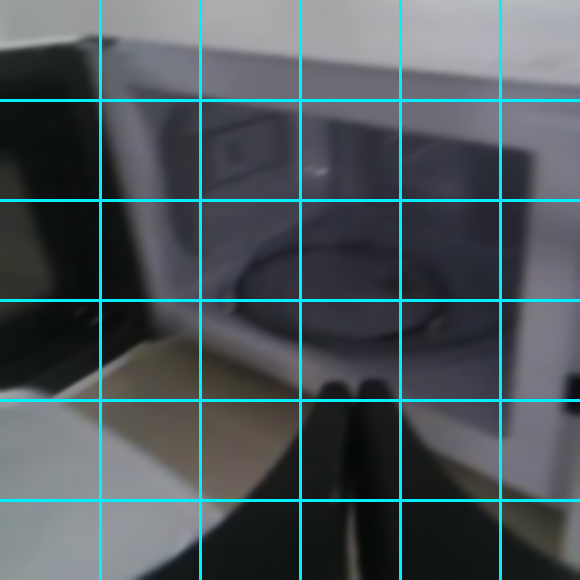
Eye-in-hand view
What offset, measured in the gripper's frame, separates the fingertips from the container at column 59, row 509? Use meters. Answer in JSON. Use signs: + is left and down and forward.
{"left_m": 0.143, "down_m": 0.140, "forward_m": 0.132}
